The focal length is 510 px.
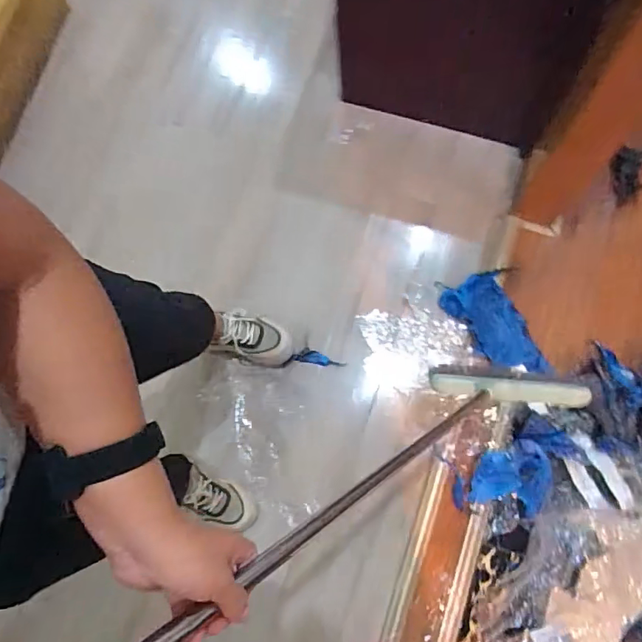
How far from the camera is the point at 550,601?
100.4 cm

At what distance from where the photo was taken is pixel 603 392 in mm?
1095

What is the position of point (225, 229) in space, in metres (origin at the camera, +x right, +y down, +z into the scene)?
(-0.237, -0.230, 1.343)

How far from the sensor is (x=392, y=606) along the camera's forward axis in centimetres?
106.1

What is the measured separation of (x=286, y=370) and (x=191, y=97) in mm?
755

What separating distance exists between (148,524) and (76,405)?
90mm

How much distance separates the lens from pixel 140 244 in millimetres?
1360

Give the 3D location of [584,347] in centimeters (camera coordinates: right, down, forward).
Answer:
(64.0, 6.3, 117.6)

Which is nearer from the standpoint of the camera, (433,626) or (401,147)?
(433,626)

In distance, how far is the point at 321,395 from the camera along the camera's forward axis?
3.847 feet

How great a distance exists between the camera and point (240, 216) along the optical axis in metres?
1.343

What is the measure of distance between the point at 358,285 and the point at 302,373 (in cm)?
25.1

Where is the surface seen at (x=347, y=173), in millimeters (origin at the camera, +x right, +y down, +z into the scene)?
(75, -368, 1298)

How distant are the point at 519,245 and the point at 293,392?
26.04 inches

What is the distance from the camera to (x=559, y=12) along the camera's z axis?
3.839 feet

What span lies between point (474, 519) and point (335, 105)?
106.2 cm

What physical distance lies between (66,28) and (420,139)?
0.888 meters

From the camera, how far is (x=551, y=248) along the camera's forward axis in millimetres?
1227

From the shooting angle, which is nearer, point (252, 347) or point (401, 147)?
point (252, 347)

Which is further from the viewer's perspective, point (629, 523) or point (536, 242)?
point (536, 242)

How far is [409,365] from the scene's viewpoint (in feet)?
3.812
